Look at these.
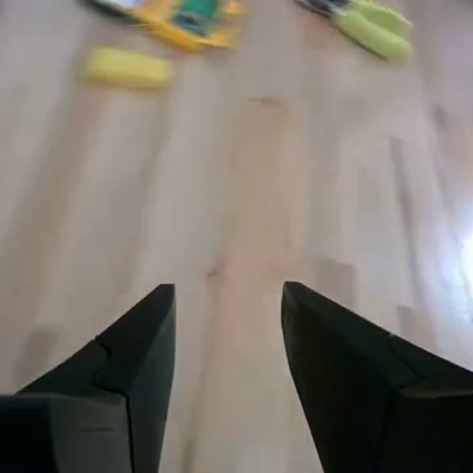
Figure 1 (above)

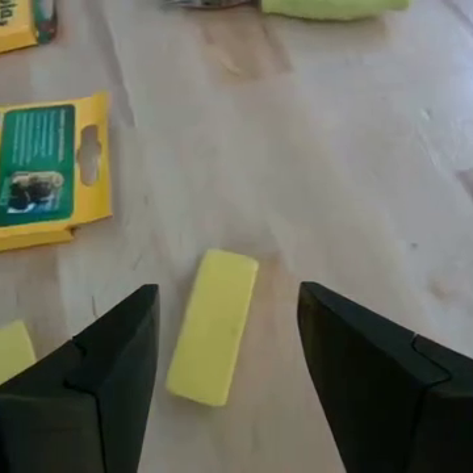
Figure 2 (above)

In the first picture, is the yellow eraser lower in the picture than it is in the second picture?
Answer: No.
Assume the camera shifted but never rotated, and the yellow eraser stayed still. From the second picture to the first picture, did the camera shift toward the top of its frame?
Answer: No.
